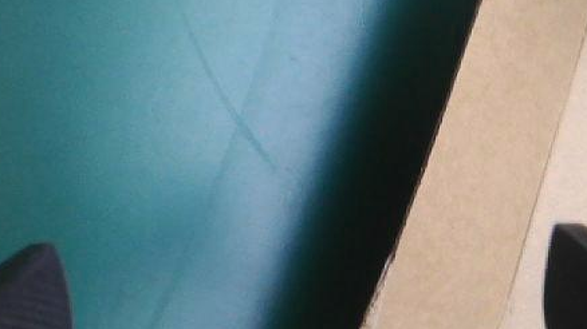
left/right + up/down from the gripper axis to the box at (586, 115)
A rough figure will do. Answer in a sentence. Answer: It's 140 mm to the right and 46 mm down in the gripper's frame.
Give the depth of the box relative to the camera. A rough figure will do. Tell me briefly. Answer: The camera is 323 mm from the box.
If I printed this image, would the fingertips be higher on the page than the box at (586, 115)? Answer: No.
